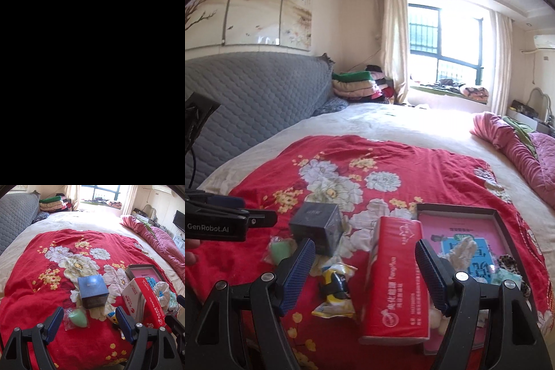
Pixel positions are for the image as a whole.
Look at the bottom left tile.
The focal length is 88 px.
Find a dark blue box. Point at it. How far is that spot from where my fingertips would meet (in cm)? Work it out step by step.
Where the fingertips would meet: at (90, 307), depth ≈ 13.1 cm
Dark blue box: at (93, 291), depth ≈ 22.7 cm
Ahead = object depth − fingertip depth = 22.7 − 13.1 = 9.6 cm
Right of the fingertips ≈ 0.8 cm
Down from the fingertips ≈ -1.8 cm
Straight-line distance = √(ahead² + right² + down²) = √(9.6² + 0.8² + (-1.8)²) = 9.8 cm
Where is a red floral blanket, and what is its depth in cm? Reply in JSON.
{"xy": [37, 299], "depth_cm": 24.2}
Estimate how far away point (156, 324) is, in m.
0.16
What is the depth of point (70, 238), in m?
0.47
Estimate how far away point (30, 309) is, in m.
0.21
